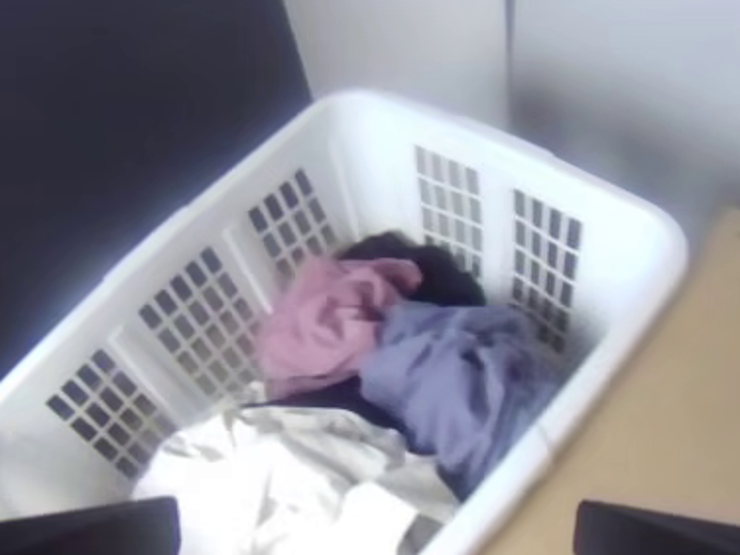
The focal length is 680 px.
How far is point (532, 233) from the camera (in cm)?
62.5
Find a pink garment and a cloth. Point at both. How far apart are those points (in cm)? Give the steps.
Pink garment: at (319, 331), depth ≈ 65.3 cm
Cloth: at (457, 370), depth ≈ 52.7 cm
Difference across the image ≈ 12.2 cm
Depth difference = 65.3 - 52.7 = 12.6 cm
Total distance = √(difference across the image² + depth difference²) = √(12.2² + 12.6²) = 17.5 cm
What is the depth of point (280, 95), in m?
1.34
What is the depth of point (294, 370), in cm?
67.0
